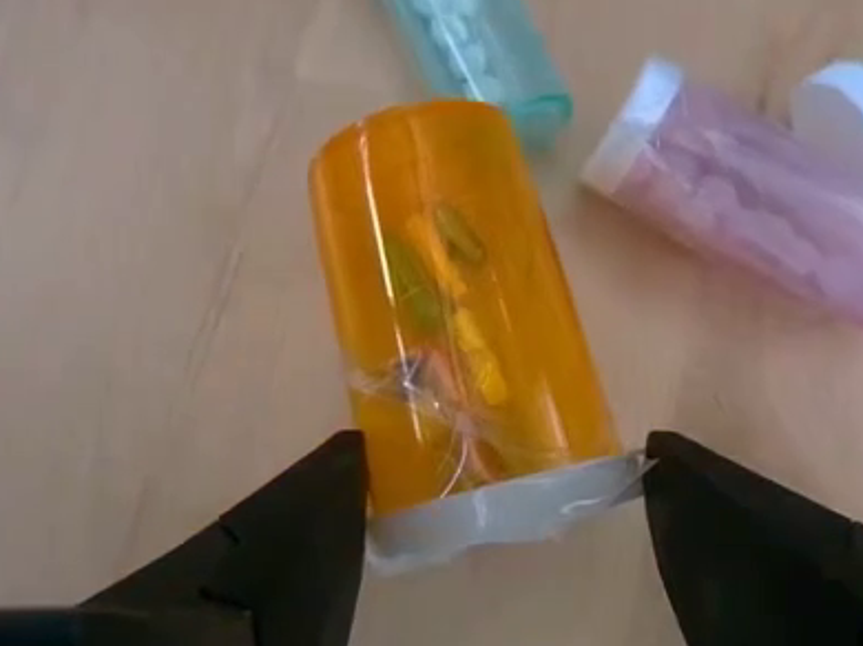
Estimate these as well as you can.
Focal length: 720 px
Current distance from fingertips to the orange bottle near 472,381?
around 17 millimetres

